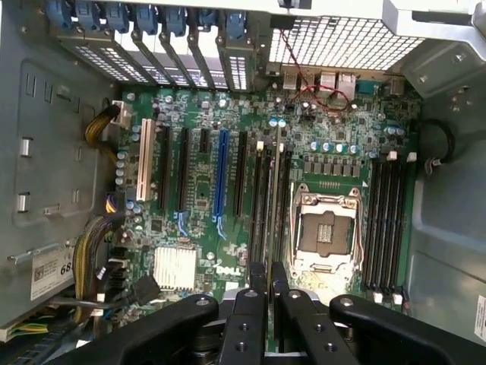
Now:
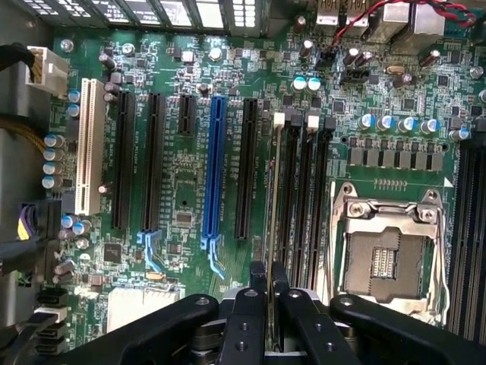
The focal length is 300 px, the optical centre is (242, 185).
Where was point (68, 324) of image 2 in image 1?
[128, 270]
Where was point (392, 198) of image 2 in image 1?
[330, 193]
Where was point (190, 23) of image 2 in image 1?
[207, 84]
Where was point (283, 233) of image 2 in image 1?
[262, 213]
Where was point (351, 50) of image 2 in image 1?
[304, 104]
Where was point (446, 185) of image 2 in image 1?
[363, 185]
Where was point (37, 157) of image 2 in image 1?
[110, 165]
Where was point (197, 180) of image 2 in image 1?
[210, 180]
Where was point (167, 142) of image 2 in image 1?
[192, 157]
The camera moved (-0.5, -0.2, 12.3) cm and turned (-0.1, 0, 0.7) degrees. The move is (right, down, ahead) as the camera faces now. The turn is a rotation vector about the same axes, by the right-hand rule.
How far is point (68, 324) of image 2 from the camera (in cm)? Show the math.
In image 1: (128, 270)
Lens distortion: small
With the camera's turn undone = (128, 270) rotated by (0.1, 0, -0.7) degrees = (129, 271)
Shift in x = 129 - 68 = 61 px
Pixels from centre = 129 - 242 = -113 px
Depth = (focal length × move right - pixels from centre × move ahead) / shift = (300 × (-0.5) - (-113) × 12.3) / 61 = (-150 - (-1389.9)) / 61 = 1239.9 / 61 = 20.3 cm
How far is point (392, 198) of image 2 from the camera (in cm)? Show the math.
In image 1: (330, 193)
Lens distortion: small
With the camera's turn undone = (330, 193) rotated by (0.1, 0, -0.7) degrees = (330, 191)
Shift in x = 330 - 392 = -62 px
Pixels from centre = 330 - 242 = 88 px
Depth = (focal length × move right - pixels from centre × move ahead) / shift = (300 × (-0.5) - 88 × 12.3) / (-62) = (-150 - 1082.4) / (-62) = -1232.4 / (-62) = 19.9 cm
